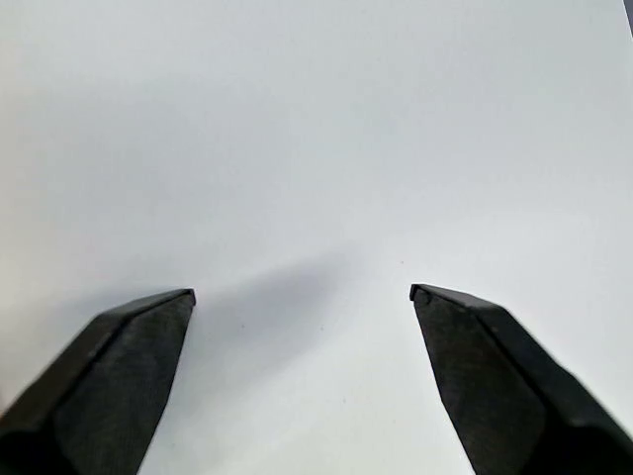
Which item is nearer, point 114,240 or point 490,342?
point 490,342

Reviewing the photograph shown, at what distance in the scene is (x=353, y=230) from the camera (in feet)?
0.420

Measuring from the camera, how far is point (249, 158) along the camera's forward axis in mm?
112

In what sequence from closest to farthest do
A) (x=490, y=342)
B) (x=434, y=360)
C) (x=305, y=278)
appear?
(x=490, y=342), (x=434, y=360), (x=305, y=278)

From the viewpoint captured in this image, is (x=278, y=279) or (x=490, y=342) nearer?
(x=490, y=342)

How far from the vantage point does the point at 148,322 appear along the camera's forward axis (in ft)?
0.246

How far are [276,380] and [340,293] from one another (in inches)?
1.65

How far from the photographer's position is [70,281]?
0.091 metres

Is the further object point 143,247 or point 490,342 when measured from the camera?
point 143,247

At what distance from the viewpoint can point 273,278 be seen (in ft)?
0.374

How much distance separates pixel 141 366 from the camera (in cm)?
7.2

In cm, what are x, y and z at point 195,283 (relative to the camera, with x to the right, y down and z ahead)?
(-4.0, 0.7, 10.3)

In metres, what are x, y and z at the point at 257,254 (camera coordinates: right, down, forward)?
(-0.020, -0.004, 0.112)

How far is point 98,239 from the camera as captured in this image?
0.308ft

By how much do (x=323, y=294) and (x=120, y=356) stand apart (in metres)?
0.074

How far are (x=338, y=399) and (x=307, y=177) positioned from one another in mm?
90

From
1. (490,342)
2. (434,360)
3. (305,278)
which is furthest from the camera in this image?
(305,278)

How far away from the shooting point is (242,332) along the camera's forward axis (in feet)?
0.357

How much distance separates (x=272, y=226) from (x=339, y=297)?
0.132 ft

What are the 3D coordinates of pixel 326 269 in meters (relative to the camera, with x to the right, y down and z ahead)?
(0.007, 0.002, 0.123)

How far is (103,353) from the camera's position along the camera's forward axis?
6.0 centimetres

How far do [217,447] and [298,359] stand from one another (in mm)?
39

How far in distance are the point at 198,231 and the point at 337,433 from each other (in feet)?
0.310
